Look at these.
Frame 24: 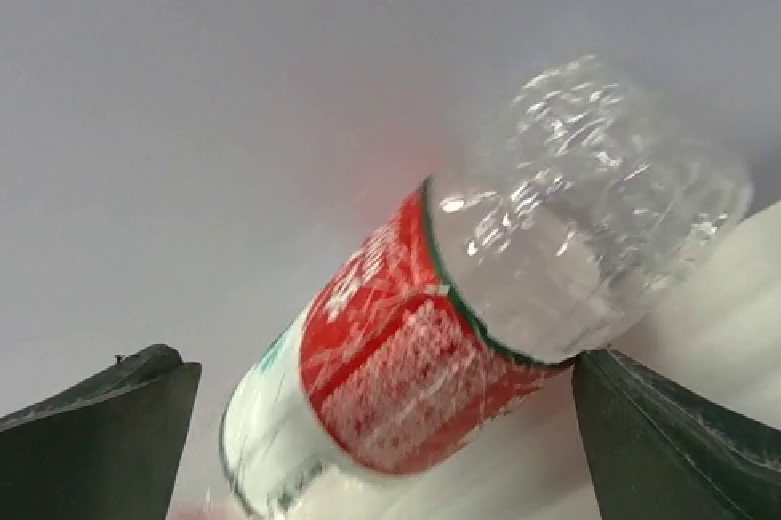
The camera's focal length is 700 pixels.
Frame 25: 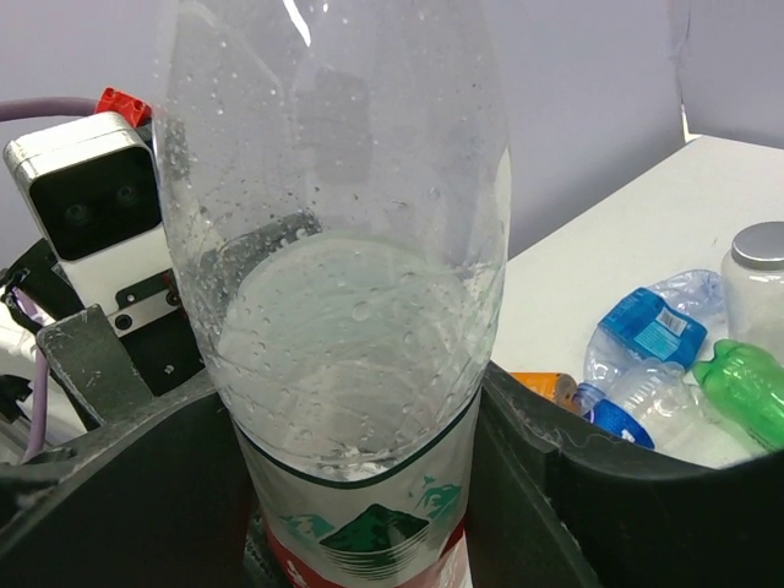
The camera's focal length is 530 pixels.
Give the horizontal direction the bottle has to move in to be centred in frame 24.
left
